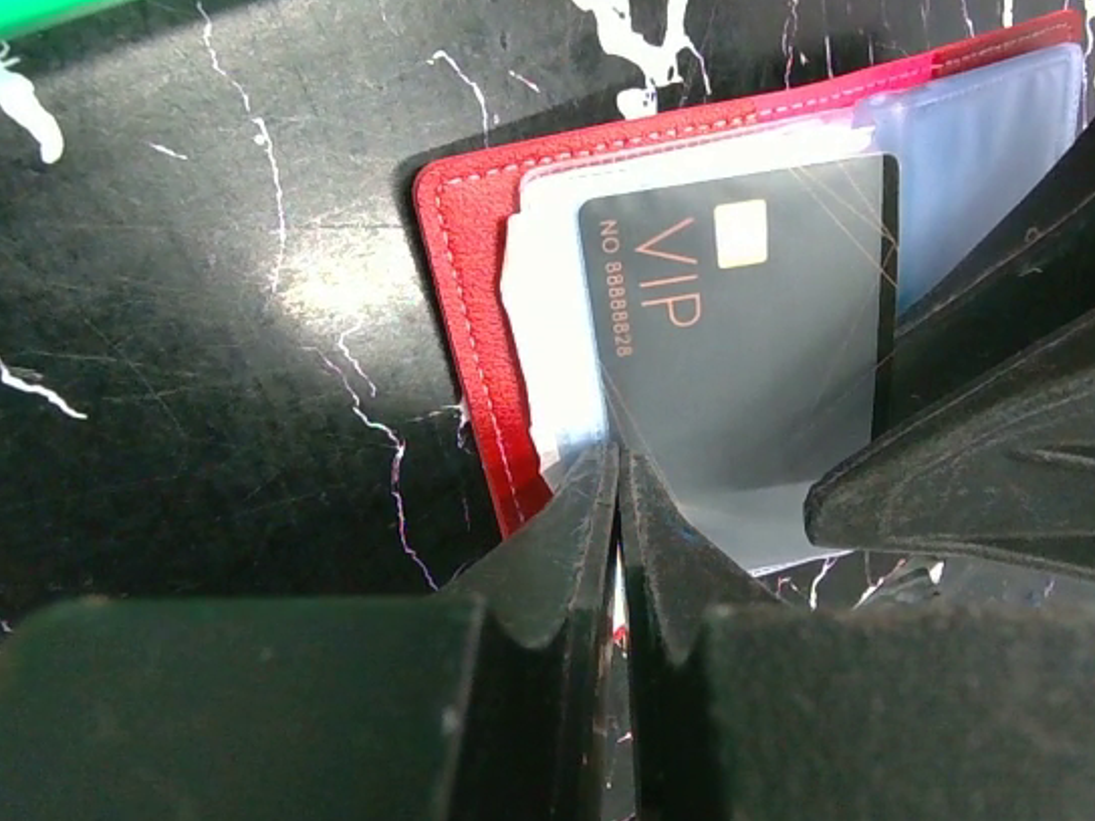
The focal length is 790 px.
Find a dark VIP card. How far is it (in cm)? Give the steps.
Location: (743, 293)
Endpoints: (601, 362), (892, 318)
Span in pixels = √((892 − 601)² + (362 − 318)²) = 294 px
Physical span ≈ 5.3 cm
Depth = focal length × physical span ÷ span in pixels = 790 × 5.3 ÷ 294 = 14.2 cm
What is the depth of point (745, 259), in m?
0.132
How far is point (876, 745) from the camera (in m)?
0.030
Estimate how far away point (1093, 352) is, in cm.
11.6
